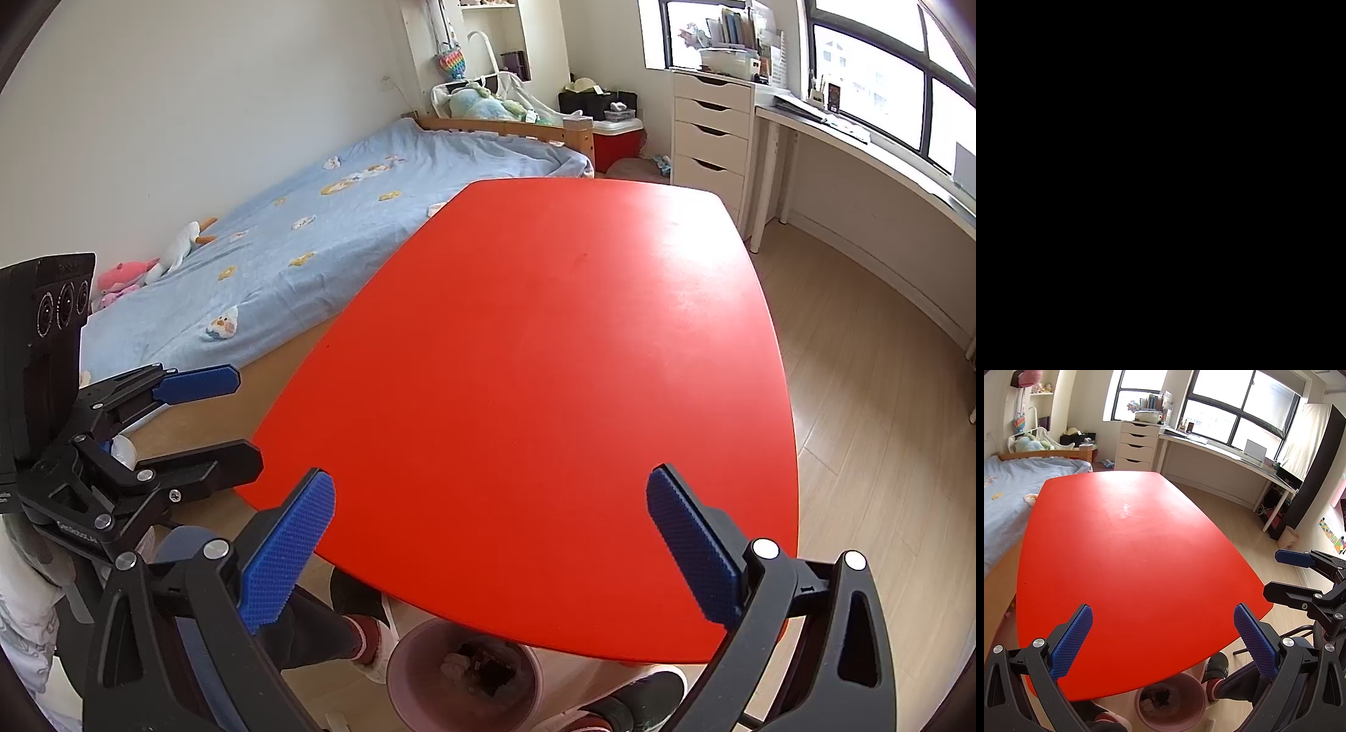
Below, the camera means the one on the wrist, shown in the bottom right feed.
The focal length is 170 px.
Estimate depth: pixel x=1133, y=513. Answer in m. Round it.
0.46 m
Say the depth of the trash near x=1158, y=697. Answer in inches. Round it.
18 in
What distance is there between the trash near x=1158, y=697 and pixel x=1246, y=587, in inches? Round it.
20 in
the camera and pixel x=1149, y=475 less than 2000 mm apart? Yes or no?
yes
